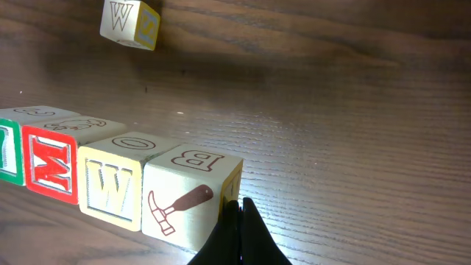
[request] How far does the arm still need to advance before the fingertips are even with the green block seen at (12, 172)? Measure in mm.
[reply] It's 23 millimeters.
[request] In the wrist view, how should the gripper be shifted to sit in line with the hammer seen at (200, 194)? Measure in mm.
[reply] Move the gripper 11 millimeters left and 16 millimeters up.
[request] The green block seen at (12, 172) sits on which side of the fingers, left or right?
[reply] For the green block seen at (12, 172), it's left.
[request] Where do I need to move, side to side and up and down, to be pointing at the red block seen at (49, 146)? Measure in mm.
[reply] Translate 81 millimeters left and 22 millimeters up.
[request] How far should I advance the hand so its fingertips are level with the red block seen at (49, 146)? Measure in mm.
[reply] Approx. 20 millimeters.
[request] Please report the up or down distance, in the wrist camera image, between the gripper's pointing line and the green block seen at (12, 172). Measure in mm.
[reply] Looks like 5 millimeters up.
